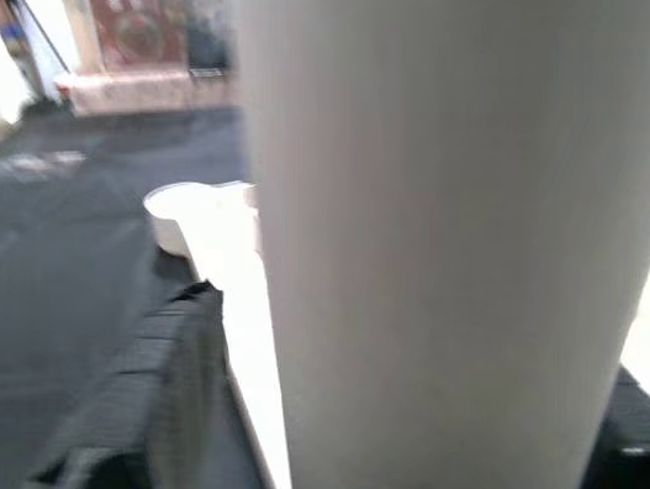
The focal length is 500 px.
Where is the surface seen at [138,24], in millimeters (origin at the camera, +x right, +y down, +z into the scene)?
(-368, -436, 966)

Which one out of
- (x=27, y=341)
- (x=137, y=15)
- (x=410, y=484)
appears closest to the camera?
(x=410, y=484)

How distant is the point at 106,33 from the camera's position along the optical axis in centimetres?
97.3

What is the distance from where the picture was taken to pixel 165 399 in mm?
68

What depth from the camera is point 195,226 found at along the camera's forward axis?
13.36 inches

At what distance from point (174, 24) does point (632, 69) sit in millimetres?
1072

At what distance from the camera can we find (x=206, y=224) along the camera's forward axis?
339mm

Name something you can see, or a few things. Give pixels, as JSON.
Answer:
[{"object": "leg", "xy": [449, 236]}]

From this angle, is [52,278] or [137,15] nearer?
[52,278]

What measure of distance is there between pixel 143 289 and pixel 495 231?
0.321 metres

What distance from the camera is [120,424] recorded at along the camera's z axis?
0.061 m

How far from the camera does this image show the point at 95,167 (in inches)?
20.16

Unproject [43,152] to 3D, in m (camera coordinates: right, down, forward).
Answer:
(-0.323, -0.105, 0.556)

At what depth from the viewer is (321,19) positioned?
1.56 inches

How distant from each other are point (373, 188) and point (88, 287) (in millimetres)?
339

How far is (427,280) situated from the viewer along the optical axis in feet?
0.153

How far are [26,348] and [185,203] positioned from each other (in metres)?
0.134

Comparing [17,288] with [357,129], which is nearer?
[357,129]
